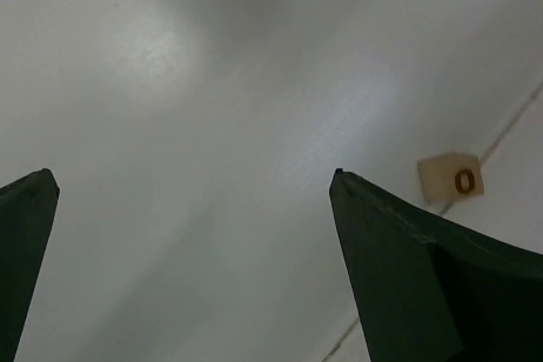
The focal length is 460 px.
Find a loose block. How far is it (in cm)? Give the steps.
Pixel: (451, 178)
Edge pixels: (446, 154), (456, 201)
Size in pixels = sqrt((456 - 446)**2 + (201 - 154)**2) = 48 px
True size ~ 3.5 cm
Depth = focal length * true size / size in pixels = 460 * 3.5 / 48 = 33.5 cm
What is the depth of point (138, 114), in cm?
31.4
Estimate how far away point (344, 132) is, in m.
0.34
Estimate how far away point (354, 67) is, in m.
0.34
